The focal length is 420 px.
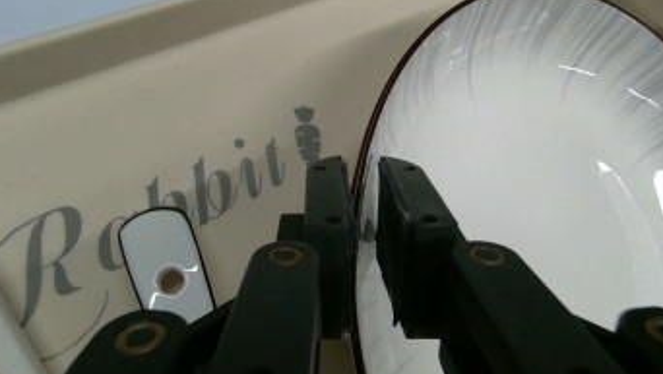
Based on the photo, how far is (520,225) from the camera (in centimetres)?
15.1

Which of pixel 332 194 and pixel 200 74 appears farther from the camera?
pixel 200 74

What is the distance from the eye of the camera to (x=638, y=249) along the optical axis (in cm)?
16.8

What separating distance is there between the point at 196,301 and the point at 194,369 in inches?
1.99

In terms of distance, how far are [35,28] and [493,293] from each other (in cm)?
12.9

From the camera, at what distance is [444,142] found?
14.0 cm

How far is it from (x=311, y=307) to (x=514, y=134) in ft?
0.410

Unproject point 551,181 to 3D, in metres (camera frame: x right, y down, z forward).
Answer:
(0.085, -0.002, 0.162)

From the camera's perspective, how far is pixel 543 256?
152 mm

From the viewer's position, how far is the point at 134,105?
0.115 meters

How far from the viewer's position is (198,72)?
123mm

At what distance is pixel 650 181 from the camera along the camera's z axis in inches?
6.65

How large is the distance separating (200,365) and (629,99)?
18.1 centimetres

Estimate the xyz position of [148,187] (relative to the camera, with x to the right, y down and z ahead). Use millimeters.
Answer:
(-49, 0, 112)

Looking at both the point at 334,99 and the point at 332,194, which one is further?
the point at 334,99

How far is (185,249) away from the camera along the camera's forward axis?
0.112 m

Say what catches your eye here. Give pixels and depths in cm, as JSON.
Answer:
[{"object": "plate", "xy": [543, 155], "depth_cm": 16.2}, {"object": "white spoon", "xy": [163, 272], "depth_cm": 10.9}, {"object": "tray", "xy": [117, 49], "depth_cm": 11.1}]

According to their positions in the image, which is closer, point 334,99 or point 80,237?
point 80,237
